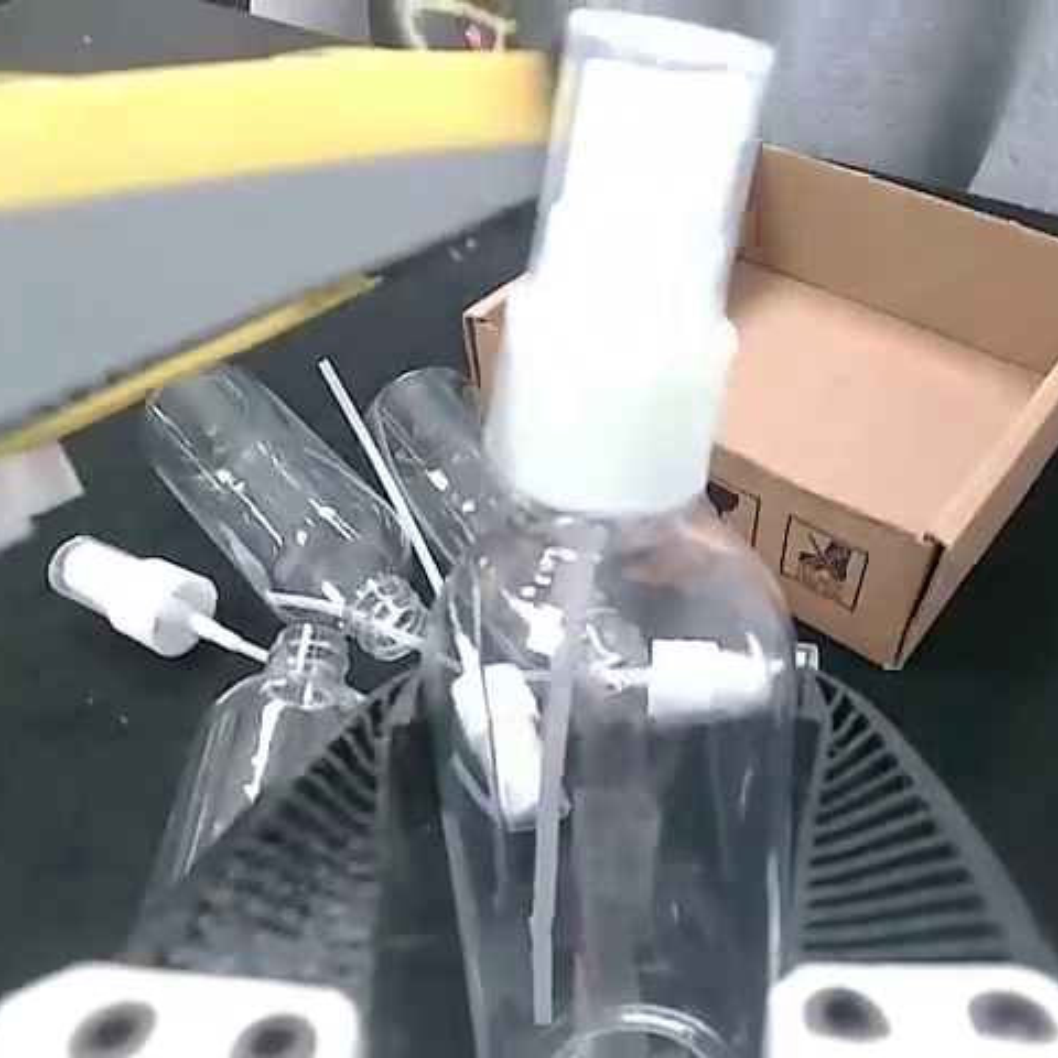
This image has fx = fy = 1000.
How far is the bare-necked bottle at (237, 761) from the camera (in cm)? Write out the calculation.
Actual size ≈ 6.0 cm
Endpoints: (163, 842), (345, 643)
Size in the image = √((345 - 163)² + (842 - 643)²) = 270 px
Distance = focal length × actual size / size in the image = 1000 × 6.0 / 270 = 22.2 cm
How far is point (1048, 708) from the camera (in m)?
0.252
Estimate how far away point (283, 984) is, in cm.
7.8
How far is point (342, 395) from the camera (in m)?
0.330
